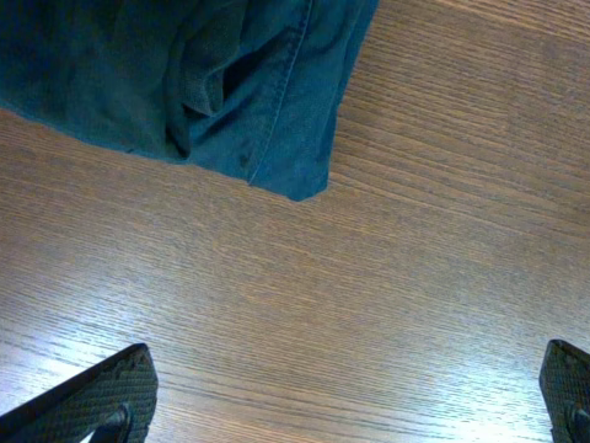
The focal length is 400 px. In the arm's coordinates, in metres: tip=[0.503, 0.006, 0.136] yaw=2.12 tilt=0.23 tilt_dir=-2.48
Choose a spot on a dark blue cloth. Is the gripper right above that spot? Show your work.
Dark blue cloth: pixel (198, 81)
Spot straight below the gripper: (356, 225)
Gap right in the image ≈ -0.061 m
Gap up in the image ≈ 0.073 m
Image right, in the arm's axes = (cos(yaw), sin(yaw)) = (cos(2.12), sin(2.12)) = (-0.522, 0.853)
Image up, in the arm's axes = (-sin(yaw), cos(yaw)) = (-0.853, -0.522)
Move = gap right · image right + gap up · image up = -0.061 · (-0.522, 0.853) + 0.073 · (-0.853, -0.522) = (-0.030, -0.090) m
New position = tip + move = (0.503, 0.006) + (-0.030, -0.090) = (0.473, -0.084) m
Length of the move = √((-0.030)² + (-0.090)²) = 0.095 m
Lined up (within 0.02 m)? 0.095 ≥ 0.02, so no
